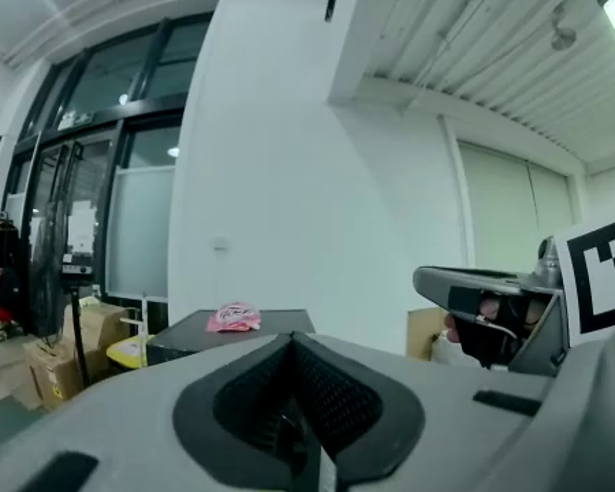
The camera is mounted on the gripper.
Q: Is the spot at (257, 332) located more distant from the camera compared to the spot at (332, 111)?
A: No
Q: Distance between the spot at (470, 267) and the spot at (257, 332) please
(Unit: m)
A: 1.78 m
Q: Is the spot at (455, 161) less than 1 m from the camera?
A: No
